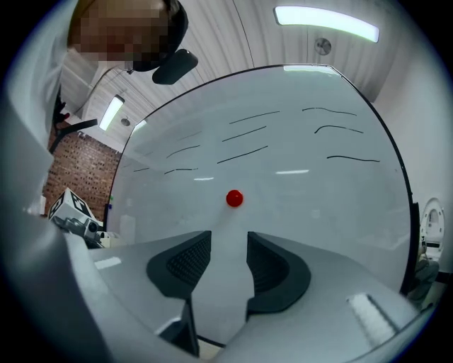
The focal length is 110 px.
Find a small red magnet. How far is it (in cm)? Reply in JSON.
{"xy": [235, 198], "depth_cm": 16.9}
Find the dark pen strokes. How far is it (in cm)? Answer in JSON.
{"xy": [243, 154], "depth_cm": 19.2}
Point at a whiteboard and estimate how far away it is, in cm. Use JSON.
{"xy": [318, 205], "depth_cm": 12.4}
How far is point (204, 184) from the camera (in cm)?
20.3
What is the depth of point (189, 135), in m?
0.268
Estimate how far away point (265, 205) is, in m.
0.153
